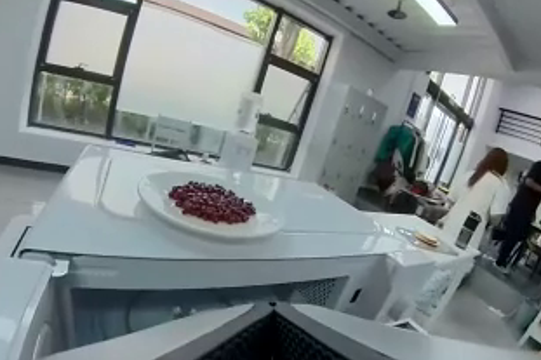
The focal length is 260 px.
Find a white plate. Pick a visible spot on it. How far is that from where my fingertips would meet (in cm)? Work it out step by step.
Where the fingertips would meet: at (286, 296), depth ≈ 11.0 cm
White plate: at (155, 188), depth ≈ 26.0 cm
Ahead = object depth - fingertip depth = 26.0 - 11.0 = 15.0 cm
Right of the fingertips ≈ -12.4 cm
Down from the fingertips ≈ -4.0 cm
Distance = √(ahead² + right² + down²) = √(15.0² + (-12.4)² + (-4.0)²) = 19.9 cm
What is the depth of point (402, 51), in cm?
386.4
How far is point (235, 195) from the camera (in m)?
0.329
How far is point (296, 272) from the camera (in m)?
0.247
